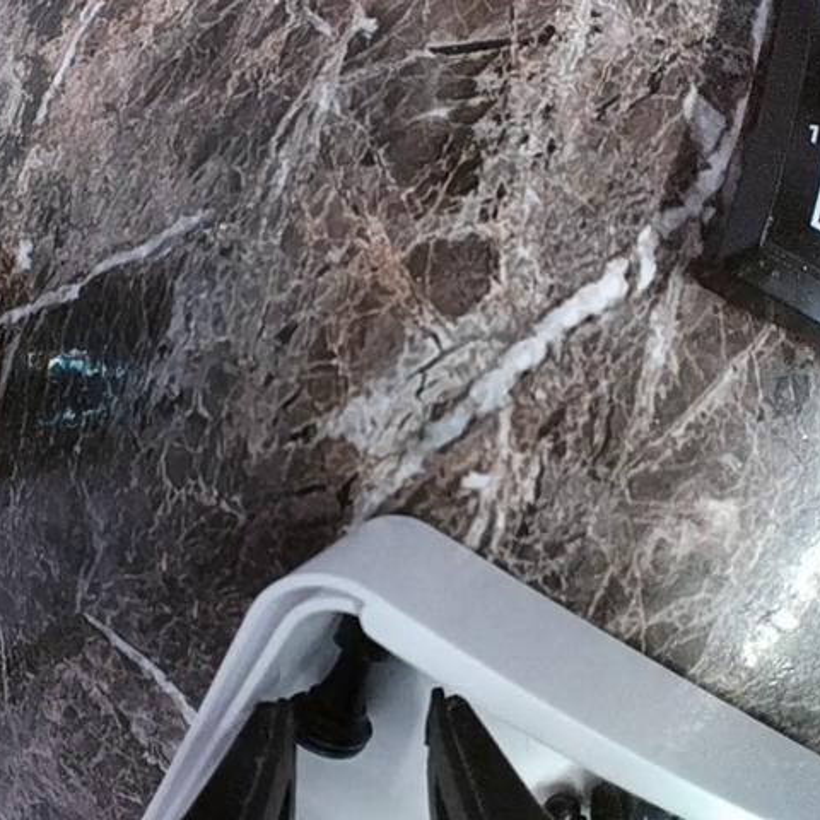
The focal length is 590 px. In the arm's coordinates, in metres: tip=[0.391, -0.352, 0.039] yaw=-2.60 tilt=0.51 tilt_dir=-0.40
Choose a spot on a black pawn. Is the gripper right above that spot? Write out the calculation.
Black pawn: at (330, 708)
Spot straight below the gripper: (389, 680)
Offset right in the image ≈ -0.009 m
Offset up in the image ≈ -0.002 m
Image right, in the arm's axes = (cos(yaw), sin(yaw)) = (cos(-2.60), sin(-2.60)) = (-0.857, -0.516)
Image up, in the arm's axes = (-sin(yaw), cos(yaw)) = (0.516, -0.857)
Move = offset right × image right + offset up × image up = -0.009 × (-0.857, -0.516) + (-0.002) × (0.516, -0.857) = (0.007, 0.006) m
New position = tip + move = (0.391, -0.352) + (0.007, 0.006) = (0.398, -0.346) m
Distance to move = √(0.007² + 0.006²) = 0.009 m
Lined up (within 0.02 m)? 0.009 < 0.02, so yes
